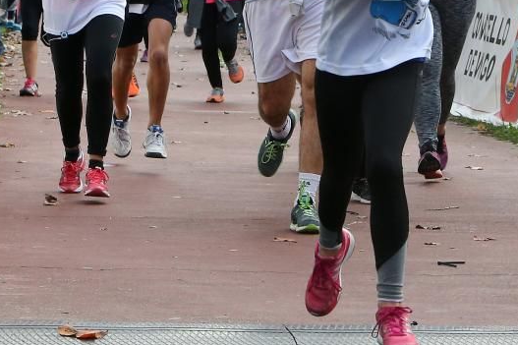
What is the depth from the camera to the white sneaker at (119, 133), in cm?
1065.6
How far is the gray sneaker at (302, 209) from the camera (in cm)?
810.2
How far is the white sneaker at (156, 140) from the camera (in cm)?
1076.6
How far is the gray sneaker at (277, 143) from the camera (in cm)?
921.9
